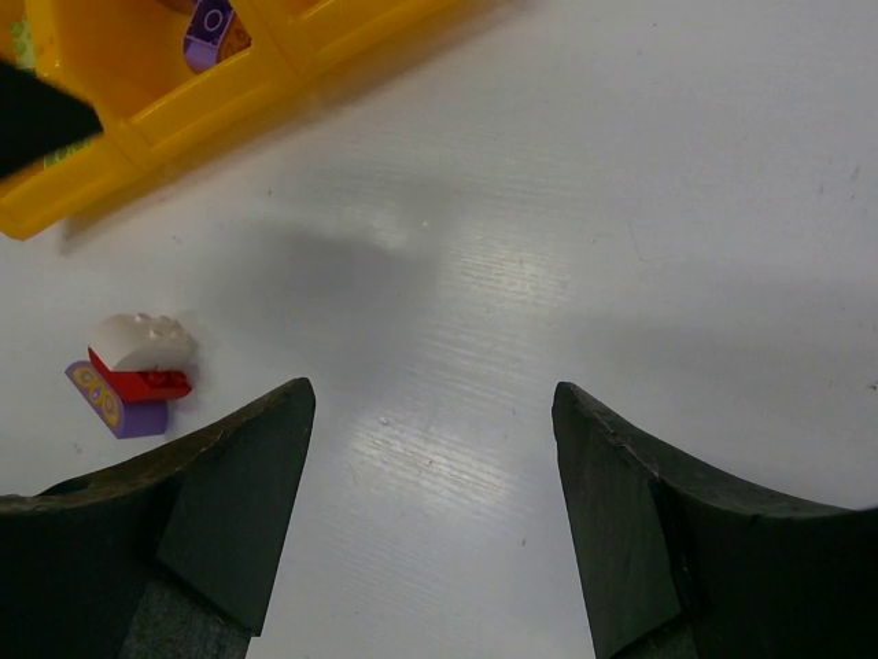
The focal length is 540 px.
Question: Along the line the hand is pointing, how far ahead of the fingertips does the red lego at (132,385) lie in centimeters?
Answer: 9.0 centimeters.

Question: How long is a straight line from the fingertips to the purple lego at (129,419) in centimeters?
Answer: 24.7 centimeters.

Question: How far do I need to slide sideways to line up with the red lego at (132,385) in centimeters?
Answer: 18.0 centimeters left.

